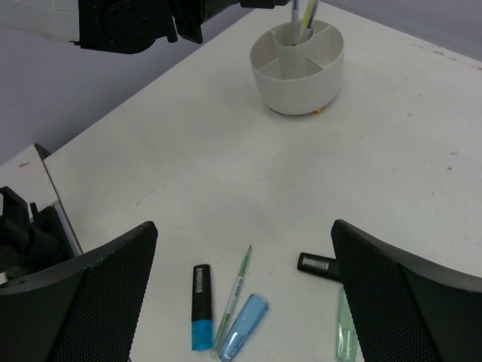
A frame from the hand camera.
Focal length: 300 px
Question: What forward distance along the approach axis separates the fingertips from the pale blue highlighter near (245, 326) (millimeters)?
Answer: 16 millimeters

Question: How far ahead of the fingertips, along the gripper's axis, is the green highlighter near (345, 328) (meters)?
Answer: 0.007 meters

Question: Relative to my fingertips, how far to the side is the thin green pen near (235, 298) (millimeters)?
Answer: 14 millimeters to the left

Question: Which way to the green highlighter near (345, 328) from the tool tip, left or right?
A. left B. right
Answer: B.

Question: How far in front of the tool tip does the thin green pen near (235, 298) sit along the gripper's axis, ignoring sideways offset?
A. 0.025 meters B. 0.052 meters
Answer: B.

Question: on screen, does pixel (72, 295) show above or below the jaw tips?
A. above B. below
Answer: B.

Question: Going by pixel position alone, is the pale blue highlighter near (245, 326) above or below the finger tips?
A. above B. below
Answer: B.

